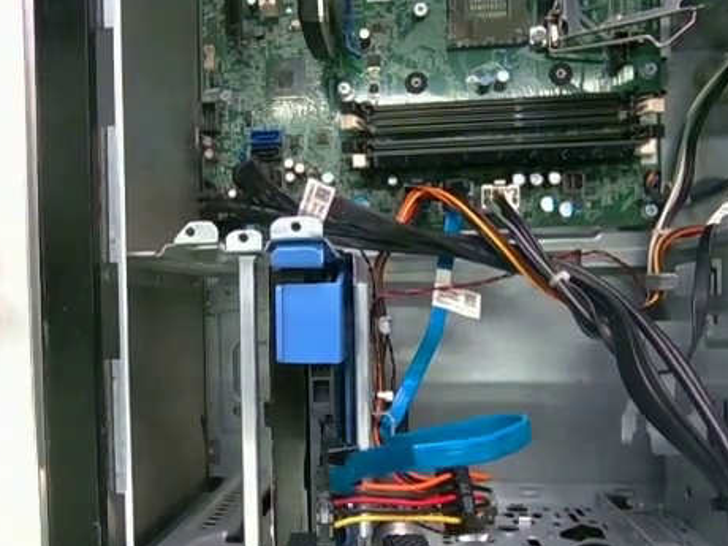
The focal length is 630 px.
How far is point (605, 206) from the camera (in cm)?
32.7
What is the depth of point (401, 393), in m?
0.292
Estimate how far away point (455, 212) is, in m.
0.301
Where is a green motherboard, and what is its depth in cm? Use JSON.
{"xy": [434, 19], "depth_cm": 33.7}
